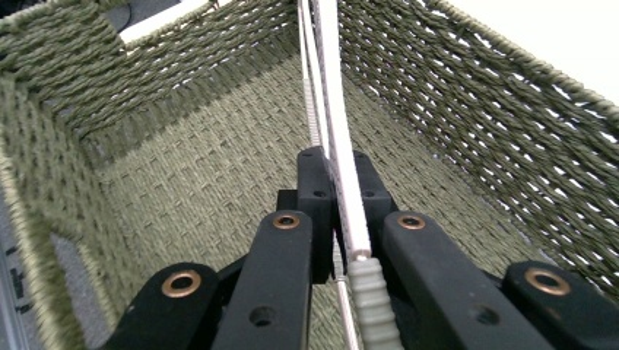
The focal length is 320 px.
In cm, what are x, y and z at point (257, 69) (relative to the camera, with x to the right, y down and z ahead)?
(-5.3, -10.9, 32.5)

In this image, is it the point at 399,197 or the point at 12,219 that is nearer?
the point at 12,219

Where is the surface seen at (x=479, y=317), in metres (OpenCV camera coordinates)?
(0.028, 0.023, 0.052)

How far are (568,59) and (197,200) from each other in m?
0.390

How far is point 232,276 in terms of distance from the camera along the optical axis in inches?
2.79

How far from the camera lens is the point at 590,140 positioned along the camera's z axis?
16.6 centimetres

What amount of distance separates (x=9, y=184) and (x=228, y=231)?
5.23 inches

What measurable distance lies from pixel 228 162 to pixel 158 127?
80 millimetres

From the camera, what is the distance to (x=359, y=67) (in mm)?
297

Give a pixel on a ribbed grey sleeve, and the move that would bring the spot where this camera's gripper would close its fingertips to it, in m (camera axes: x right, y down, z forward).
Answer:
(373, 299), offset (0.004, 0.025, -0.043)

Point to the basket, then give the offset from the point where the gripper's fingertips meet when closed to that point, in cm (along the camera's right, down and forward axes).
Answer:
(183, 183), offset (-11.8, 0.5, 15.9)

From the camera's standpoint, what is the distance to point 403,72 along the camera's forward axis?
252 mm

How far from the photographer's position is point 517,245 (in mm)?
236

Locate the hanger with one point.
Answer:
[332, 110]

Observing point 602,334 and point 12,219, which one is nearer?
point 602,334

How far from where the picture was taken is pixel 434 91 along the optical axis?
0.236 m

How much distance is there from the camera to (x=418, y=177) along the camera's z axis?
0.263 metres

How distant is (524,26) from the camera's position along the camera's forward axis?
0.346 m

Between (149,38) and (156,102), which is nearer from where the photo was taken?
(149,38)

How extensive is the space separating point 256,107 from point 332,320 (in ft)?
0.648
